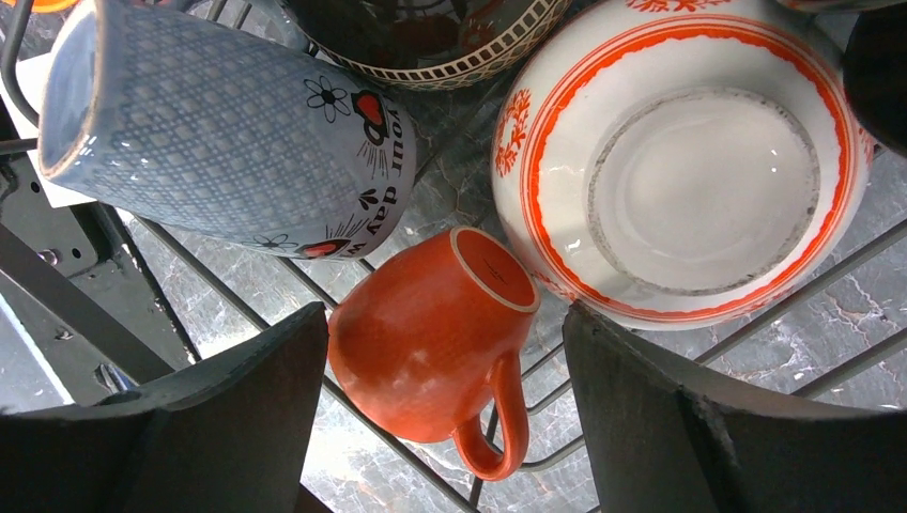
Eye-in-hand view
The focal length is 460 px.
Which side edge of the image is the grey-blue mug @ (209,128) not nearer to than the orange cup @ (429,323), right or left?
Answer:
right
Suppose the orange cup gets towed away from the grey-blue mug. Which side of the orange cup is at the back, right or left?
Answer:
left
To drag a selection box from the center of the grey-blue mug to the center of the orange cup in top-origin pixel coordinates, would the y displacement be negative or positive?
Answer:
positive
Would the grey-blue mug have a smaller row number than the orange cup in an image array where row 0 is the top?
Answer:
yes
